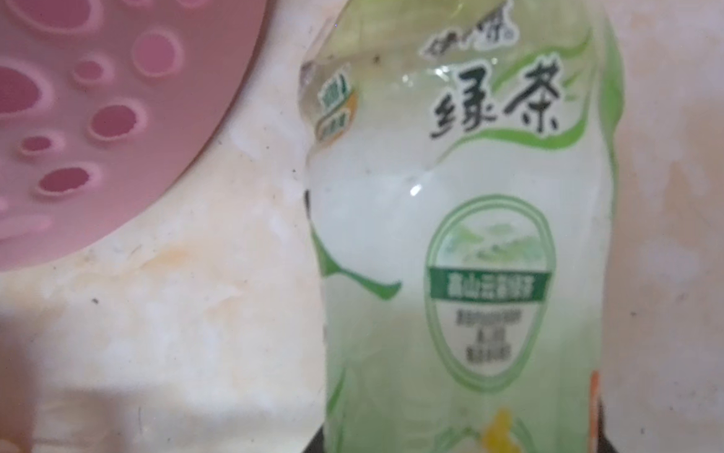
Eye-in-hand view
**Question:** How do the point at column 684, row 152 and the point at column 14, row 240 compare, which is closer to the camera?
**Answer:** point at column 684, row 152

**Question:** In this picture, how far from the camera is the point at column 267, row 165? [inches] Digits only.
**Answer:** 5.7

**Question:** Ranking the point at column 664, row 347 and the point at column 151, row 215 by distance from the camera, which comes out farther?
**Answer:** point at column 151, row 215

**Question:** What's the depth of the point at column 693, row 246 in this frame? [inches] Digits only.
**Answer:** 4.1

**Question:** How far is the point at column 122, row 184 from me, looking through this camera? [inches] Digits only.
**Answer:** 5.3

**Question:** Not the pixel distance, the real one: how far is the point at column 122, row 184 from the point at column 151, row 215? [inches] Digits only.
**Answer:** 0.9

